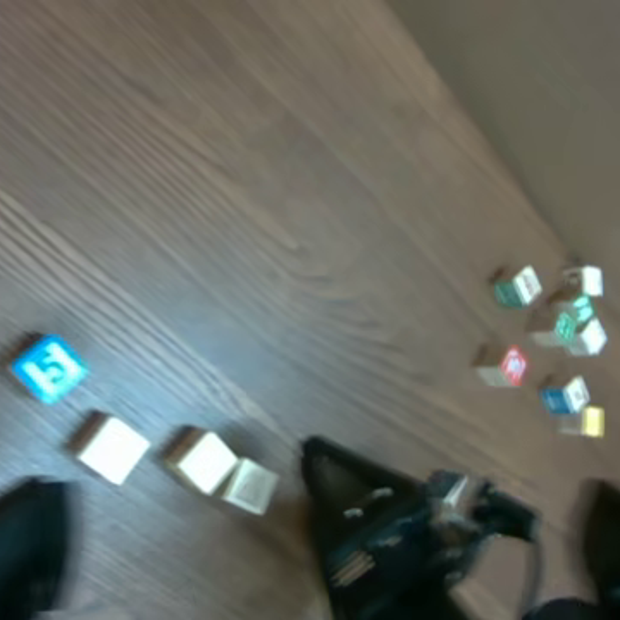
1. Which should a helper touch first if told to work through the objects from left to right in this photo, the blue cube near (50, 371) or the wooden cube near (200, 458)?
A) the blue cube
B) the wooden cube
A
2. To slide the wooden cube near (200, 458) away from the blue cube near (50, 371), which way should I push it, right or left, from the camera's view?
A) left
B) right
B
